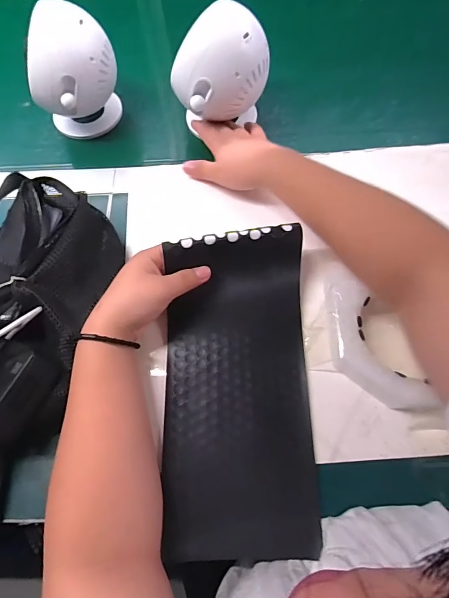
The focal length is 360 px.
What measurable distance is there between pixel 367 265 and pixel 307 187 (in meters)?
0.10

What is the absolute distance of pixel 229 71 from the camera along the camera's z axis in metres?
0.38

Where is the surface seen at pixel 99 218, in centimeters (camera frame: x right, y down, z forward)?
(-13.7, -8.8, 40.0)

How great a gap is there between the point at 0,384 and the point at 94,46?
37.5 cm

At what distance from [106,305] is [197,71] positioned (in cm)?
26.7

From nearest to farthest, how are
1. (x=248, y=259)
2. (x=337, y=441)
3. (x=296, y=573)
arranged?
(x=296, y=573) < (x=337, y=441) < (x=248, y=259)

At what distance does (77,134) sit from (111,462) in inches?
16.72

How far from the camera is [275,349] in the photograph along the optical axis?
1.156 feet

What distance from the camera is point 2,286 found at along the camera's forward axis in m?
0.33

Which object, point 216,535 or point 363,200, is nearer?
point 216,535

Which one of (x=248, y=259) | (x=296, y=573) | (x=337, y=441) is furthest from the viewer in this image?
(x=248, y=259)

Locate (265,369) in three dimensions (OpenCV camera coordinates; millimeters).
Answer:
(40, 67, 349)

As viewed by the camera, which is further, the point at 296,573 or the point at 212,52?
the point at 212,52

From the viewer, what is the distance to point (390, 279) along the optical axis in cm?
31.2

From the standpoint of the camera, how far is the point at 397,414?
0.33 metres

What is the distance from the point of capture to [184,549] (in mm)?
289

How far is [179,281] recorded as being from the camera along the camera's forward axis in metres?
0.34

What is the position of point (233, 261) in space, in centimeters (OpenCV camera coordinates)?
(1.0, -3.7, 36.8)

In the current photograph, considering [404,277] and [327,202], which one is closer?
[404,277]

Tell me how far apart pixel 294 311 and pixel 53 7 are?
411 mm

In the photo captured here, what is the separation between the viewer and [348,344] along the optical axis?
32.7 cm

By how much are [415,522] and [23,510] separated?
0.32 metres

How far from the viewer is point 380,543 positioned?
23.6 centimetres
